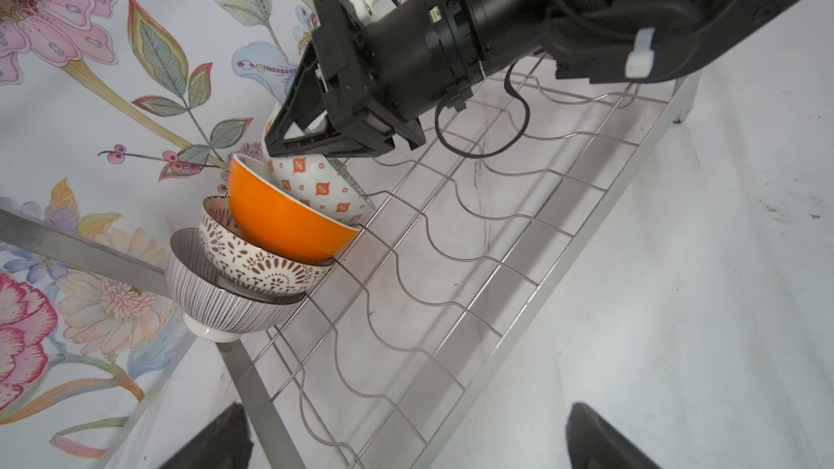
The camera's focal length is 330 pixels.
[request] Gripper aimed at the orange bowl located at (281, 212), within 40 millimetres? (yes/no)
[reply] no
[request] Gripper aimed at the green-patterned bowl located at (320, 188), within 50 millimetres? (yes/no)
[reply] no
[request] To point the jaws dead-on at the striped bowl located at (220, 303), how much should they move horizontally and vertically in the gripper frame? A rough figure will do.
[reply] left 130 millimetres, down 52 millimetres
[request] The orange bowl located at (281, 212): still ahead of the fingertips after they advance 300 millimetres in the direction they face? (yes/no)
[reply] no
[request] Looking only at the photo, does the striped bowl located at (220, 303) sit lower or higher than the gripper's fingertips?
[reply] higher
